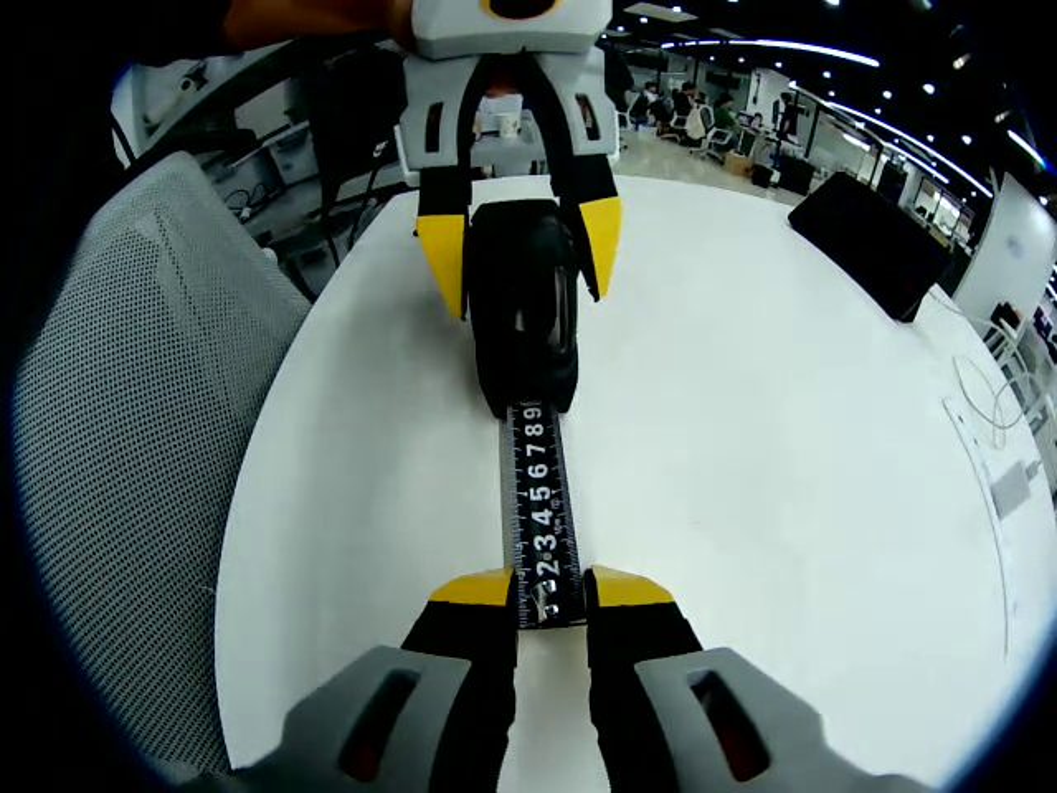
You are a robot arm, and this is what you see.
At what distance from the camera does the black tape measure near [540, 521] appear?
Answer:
About 13.0 centimetres from the camera.
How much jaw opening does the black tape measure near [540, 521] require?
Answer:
Best guess: 2.2 centimetres.
